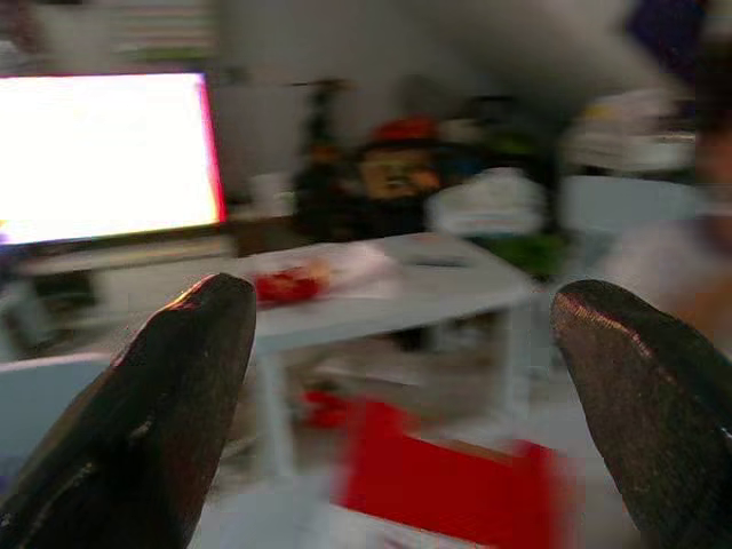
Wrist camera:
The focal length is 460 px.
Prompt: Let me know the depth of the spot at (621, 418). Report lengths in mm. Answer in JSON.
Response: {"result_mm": 76}

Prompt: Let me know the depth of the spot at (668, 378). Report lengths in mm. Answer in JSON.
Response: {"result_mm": 66}

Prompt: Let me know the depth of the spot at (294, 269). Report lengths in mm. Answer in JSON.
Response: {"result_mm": 1060}

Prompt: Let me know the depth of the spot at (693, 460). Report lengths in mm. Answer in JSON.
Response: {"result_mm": 62}

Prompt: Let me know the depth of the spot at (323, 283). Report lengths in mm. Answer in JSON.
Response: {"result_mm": 1060}

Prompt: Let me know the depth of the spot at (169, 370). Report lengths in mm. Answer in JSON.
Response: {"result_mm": 63}

